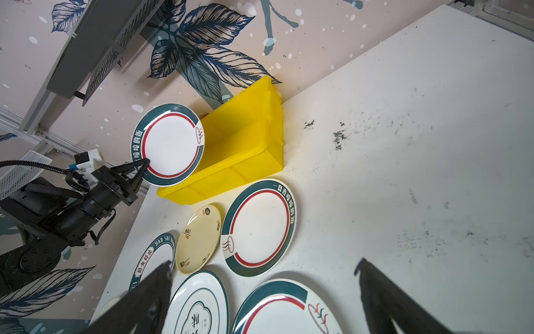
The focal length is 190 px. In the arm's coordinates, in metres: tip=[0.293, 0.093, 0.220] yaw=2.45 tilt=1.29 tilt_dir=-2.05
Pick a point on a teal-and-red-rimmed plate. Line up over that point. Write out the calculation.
Teal-and-red-rimmed plate: pixel (282, 307)
Where the gripper would land: (366, 315)
Error right in the image ≈ -0.114 m
Error up in the image ≈ 0.016 m
Image right, in the arm's axes = (cos(yaw), sin(yaw)) = (cos(2.45), sin(2.45)) = (-0.770, 0.638)
Image up, in the arm's axes = (-sin(yaw), cos(yaw)) = (-0.638, -0.770)
Move = error right * image right + error up * image up = -0.114 * (-0.770, 0.638) + 0.016 * (-0.638, -0.770) = (0.078, -0.085) m
New position = tip + move = (0.293, 0.093) + (0.078, -0.085) = (0.371, 0.008) m
Distance to move = sqrt(0.078^2 + (-0.085)^2) = 0.115 m
Lined up before the move (within 0.02 m)? 0.115 >= 0.02, so no
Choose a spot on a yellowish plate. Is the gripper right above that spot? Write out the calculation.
Yellowish plate: pixel (201, 233)
Where the gripper would land: (366, 315)
Error right in the image ≈ -0.331 m
Error up in the image ≈ 0.174 m
Image right, in the arm's axes = (cos(yaw), sin(yaw)) = (cos(2.45), sin(2.45)) = (-0.770, 0.638)
Image up, in the arm's axes = (-sin(yaw), cos(yaw)) = (-0.638, -0.770)
Move = error right * image right + error up * image up = -0.331 * (-0.770, 0.638) + 0.174 * (-0.638, -0.770) = (0.144, -0.345) m
New position = tip + move = (0.293, 0.093) + (0.144, -0.345) = (0.437, -0.252) m
Distance to move = sqrt(0.144^2 + (-0.345)^2) = 0.374 m
Lined up (within 0.02 m)? 0.374 >= 0.02, so no
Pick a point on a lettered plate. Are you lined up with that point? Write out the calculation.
Lettered plate: pixel (260, 219)
Where the gripper would land: (366, 315)
Error right in the image ≈ -0.149 m
Error up in the image ≈ 0.155 m
Image right, in the arm's axes = (cos(yaw), sin(yaw)) = (cos(2.45), sin(2.45)) = (-0.770, 0.638)
Image up, in the arm's axes = (-sin(yaw), cos(yaw)) = (-0.638, -0.770)
Move = error right * image right + error up * image up = -0.149 * (-0.770, 0.638) + 0.155 * (-0.638, -0.770) = (0.016, -0.214) m
New position = tip + move = (0.293, 0.093) + (0.016, -0.214) = (0.309, -0.121) m
Distance to move = sqrt(0.016^2 + (-0.214)^2) = 0.215 m
Lined up (within 0.02 m)? 0.215 >= 0.02, so no
